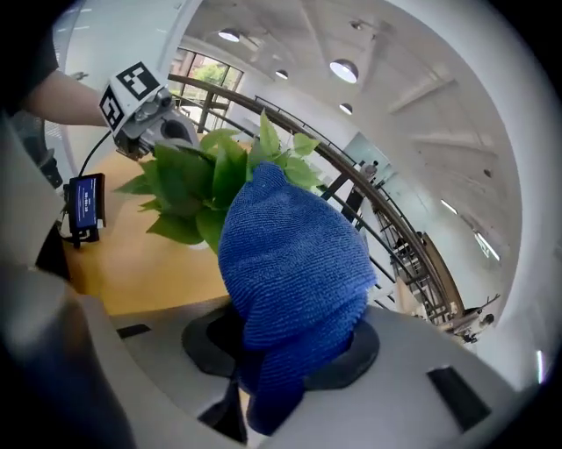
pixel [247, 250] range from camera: 0.071 metres
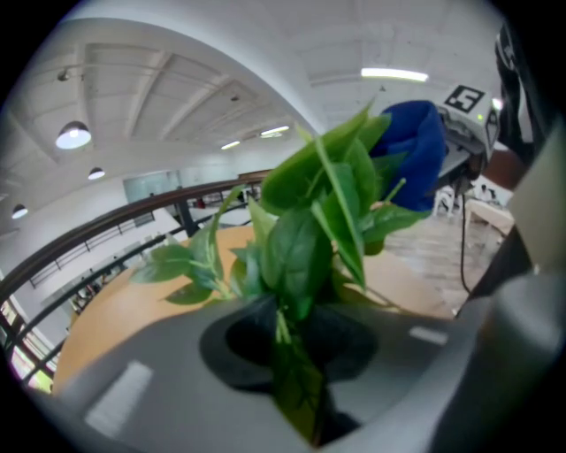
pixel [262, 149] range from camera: 4.729 metres
